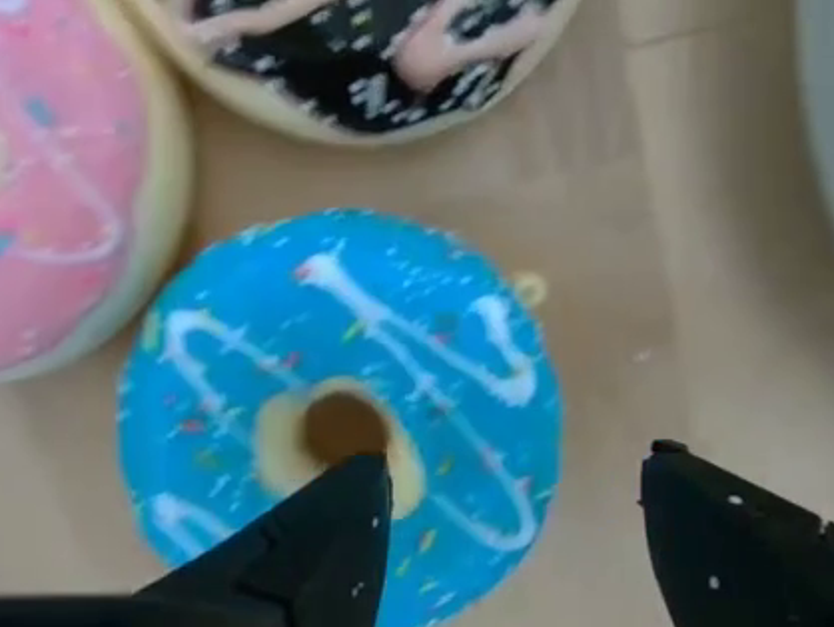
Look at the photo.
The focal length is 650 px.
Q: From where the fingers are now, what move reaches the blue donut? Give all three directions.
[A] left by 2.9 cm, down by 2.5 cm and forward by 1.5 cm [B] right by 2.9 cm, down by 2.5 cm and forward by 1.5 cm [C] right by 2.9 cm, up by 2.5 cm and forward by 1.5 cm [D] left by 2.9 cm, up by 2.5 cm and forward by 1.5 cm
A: D
